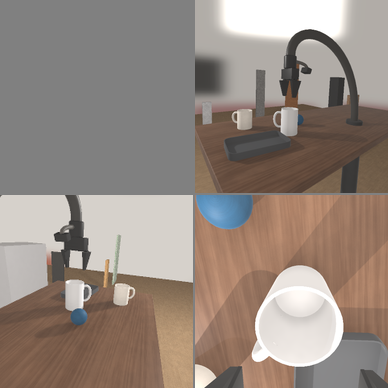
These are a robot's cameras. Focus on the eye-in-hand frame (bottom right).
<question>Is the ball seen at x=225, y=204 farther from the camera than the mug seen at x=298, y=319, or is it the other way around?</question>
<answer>the mug</answer>
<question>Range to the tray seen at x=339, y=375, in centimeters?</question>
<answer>30.4 cm</answer>
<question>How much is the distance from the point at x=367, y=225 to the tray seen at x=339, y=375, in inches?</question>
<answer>8.4 in</answer>
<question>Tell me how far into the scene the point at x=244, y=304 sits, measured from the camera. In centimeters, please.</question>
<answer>28.3 cm</answer>
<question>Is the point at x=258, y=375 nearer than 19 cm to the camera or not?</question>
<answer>no</answer>
